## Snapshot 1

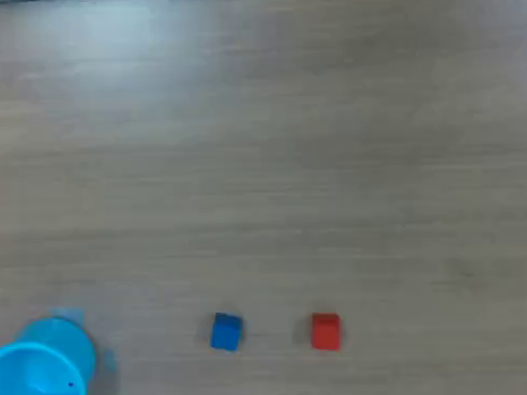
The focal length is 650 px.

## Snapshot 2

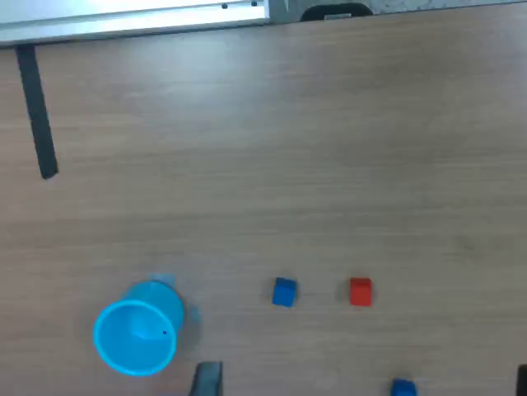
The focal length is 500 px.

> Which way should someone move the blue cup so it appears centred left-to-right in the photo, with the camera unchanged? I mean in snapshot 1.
Right.
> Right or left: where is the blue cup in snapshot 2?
Left.
